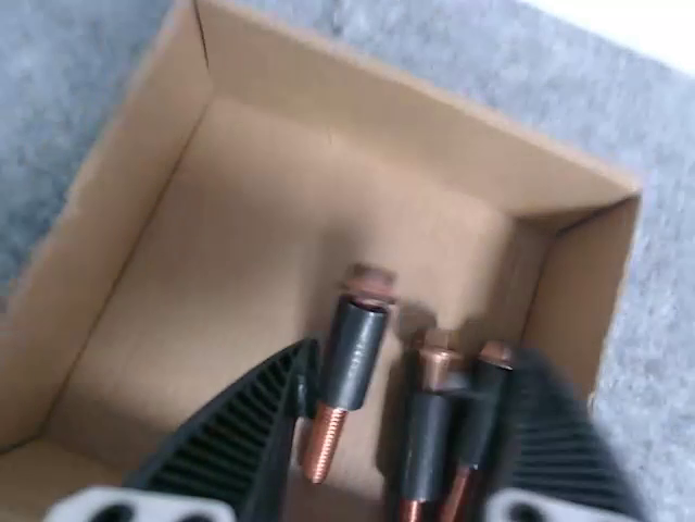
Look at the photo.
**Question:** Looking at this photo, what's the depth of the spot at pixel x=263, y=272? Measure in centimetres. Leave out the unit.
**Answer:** 18.0

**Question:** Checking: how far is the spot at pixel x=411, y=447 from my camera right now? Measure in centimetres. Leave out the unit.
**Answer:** 16.3

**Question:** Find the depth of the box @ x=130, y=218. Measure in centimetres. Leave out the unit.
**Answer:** 16.4

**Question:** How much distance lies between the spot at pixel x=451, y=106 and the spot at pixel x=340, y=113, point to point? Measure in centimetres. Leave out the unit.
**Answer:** 4.4

